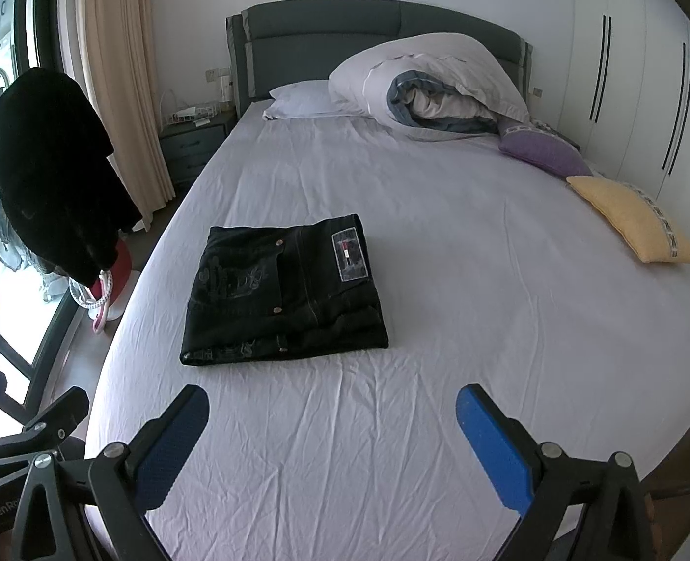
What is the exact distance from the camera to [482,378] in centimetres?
35.1

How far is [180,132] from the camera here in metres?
1.548

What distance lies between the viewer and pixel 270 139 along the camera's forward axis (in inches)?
39.71

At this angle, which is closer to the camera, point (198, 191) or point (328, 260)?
point (328, 260)

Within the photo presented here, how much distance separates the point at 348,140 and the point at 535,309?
2.746 ft

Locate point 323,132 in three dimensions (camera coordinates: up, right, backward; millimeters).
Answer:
(568, -76, -1063)

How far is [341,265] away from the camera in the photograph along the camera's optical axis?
414 mm

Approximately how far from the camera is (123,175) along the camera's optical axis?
127.2cm

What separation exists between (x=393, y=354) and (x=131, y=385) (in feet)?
1.185

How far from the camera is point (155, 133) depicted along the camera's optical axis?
1466 mm

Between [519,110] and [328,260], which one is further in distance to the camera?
[519,110]

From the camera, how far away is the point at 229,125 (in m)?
1.647

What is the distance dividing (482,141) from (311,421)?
4.116ft

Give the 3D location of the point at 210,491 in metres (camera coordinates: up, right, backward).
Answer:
(-0.224, -0.140, -0.239)

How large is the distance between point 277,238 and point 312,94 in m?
1.320

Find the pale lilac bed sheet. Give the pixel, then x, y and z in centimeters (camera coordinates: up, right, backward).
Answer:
(429, 424), at (-16.5, 10.0, -31.1)

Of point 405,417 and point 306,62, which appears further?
point 306,62

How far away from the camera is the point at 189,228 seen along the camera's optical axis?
0.574 meters
